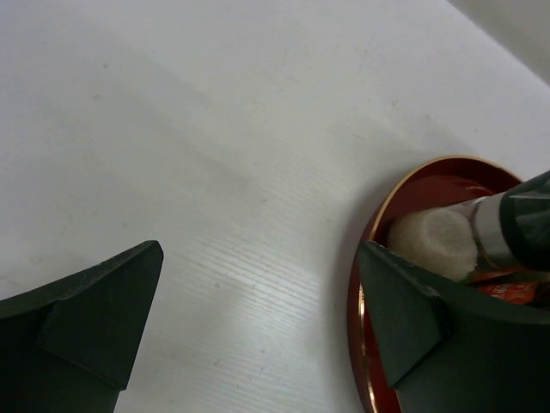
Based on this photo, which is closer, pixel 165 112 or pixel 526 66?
pixel 165 112

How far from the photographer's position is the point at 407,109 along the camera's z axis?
33.1cm

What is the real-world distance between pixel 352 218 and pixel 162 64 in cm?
18.4

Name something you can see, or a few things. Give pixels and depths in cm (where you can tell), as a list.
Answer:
- white-capped jar (434, 243): 23.1 cm
- tray (412, 185)

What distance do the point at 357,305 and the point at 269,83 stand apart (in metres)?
0.18

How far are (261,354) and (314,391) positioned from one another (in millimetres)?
45

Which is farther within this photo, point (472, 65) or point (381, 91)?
point (472, 65)

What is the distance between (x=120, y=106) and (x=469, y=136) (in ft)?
1.14

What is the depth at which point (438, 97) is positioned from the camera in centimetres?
35.7

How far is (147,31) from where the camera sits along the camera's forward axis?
0.24m

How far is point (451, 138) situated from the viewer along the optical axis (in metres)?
0.35

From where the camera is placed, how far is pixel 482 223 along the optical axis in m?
0.20

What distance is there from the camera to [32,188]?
0.19m

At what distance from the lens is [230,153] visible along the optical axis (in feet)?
0.79

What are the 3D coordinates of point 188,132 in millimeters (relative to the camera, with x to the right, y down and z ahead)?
(-56, -54, 233)

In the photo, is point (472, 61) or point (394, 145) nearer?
point (394, 145)

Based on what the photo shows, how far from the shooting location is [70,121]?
20.5cm

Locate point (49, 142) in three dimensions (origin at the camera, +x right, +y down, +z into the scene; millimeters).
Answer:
(-130, -41, 197)
